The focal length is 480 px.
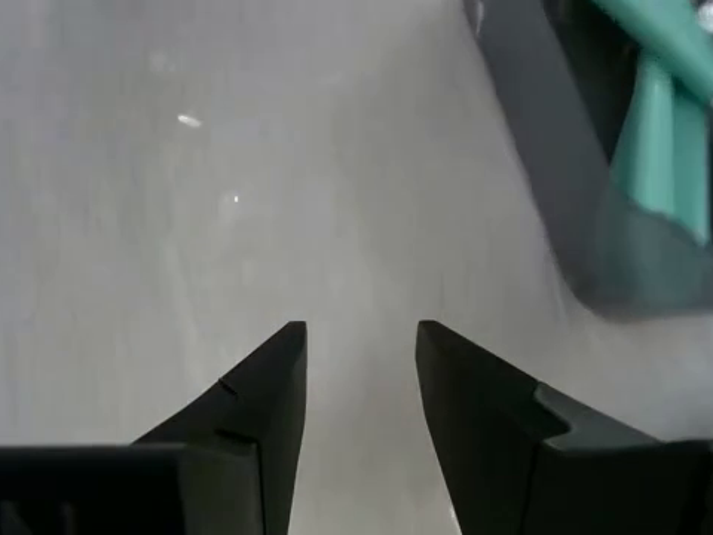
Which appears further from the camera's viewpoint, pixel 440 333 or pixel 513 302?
pixel 513 302

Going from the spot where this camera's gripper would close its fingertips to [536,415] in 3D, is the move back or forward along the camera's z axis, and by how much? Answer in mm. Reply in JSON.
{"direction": "back", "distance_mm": 41}

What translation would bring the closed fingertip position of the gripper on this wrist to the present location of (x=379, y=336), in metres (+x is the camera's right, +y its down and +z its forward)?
(0.005, 0.009, 0.085)

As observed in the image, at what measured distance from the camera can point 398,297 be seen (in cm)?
19.8

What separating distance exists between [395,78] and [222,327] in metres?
0.137

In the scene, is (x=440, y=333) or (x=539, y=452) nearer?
(x=539, y=452)

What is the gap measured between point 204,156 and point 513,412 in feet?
0.604

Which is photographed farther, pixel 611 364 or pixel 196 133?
pixel 196 133

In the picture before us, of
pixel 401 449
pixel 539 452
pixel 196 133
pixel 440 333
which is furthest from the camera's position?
pixel 196 133

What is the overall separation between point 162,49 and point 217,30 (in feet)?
0.092

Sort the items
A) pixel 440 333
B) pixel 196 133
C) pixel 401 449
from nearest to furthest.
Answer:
pixel 440 333, pixel 401 449, pixel 196 133

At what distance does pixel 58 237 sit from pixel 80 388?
67 mm

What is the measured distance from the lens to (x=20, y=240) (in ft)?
0.663

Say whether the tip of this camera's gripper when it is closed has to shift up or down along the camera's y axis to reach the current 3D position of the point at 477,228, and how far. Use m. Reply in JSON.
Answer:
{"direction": "up", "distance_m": 0.035}

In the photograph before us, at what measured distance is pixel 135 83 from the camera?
0.224 metres

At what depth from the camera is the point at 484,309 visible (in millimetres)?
198

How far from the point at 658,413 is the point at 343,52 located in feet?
0.660

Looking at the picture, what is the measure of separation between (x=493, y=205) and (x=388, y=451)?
0.109 meters

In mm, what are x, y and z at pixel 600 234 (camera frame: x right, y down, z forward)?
(82, -11, 168)

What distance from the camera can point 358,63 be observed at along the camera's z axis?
8.96 inches

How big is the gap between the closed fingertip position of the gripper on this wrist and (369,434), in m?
0.087

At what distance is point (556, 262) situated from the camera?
0.204 metres

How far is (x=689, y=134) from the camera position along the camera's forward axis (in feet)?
0.641

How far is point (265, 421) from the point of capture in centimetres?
6.2

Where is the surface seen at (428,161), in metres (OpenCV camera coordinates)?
(0.031, -0.046, 0.215)

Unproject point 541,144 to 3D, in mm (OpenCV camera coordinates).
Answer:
(73, -49, 197)

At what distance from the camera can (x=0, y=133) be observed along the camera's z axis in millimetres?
216
